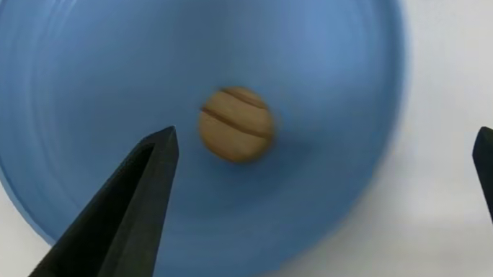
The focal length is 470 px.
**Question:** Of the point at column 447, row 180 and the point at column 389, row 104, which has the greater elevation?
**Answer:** point at column 389, row 104

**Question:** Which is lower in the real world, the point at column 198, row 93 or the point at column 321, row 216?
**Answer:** point at column 198, row 93

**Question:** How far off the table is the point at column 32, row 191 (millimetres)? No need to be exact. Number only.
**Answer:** 25

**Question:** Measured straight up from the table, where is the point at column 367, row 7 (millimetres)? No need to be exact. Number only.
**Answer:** 18

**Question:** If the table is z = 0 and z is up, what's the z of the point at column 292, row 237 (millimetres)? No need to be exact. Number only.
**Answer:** 23

